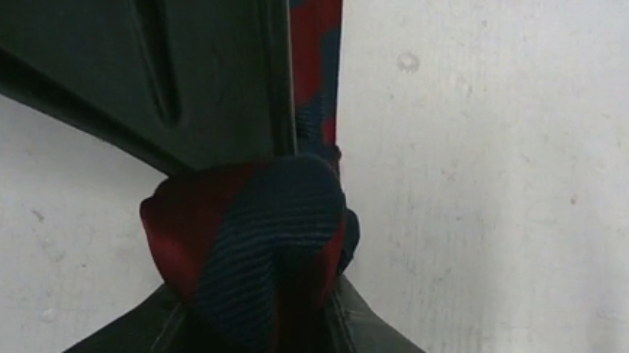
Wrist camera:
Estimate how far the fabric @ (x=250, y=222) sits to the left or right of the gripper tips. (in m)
The left/right gap between the gripper fingers and the fabric @ (x=250, y=222) measures 0.001 meters to the left.
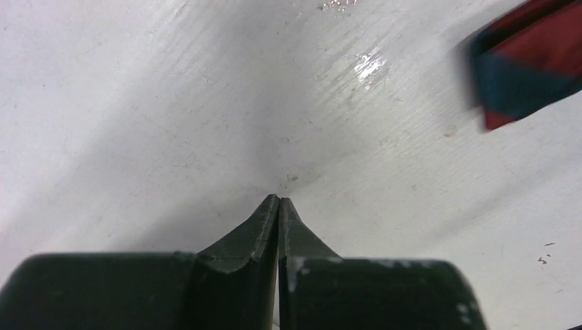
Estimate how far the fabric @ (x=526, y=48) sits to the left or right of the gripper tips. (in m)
The left/right gap between the gripper fingers and the fabric @ (x=526, y=48) measures 0.094 meters to the right.
